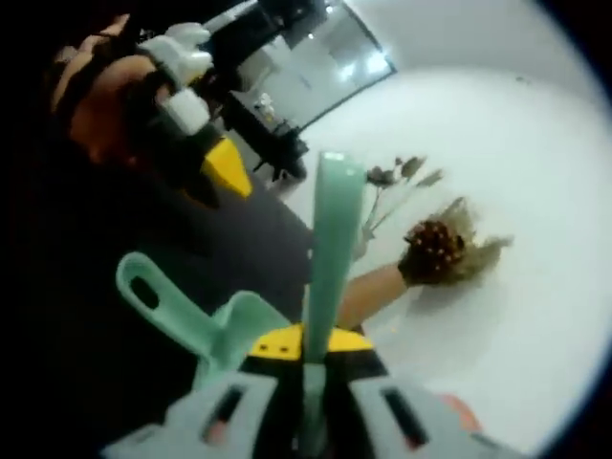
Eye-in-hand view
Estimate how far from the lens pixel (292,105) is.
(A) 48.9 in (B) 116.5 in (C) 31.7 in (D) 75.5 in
D
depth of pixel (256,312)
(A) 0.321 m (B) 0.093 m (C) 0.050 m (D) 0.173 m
D
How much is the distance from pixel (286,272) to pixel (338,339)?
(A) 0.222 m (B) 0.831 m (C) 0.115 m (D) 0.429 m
A
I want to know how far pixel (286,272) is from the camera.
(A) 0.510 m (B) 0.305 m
B
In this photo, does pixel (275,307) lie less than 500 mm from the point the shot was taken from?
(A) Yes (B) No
A
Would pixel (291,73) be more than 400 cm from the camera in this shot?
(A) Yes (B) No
B
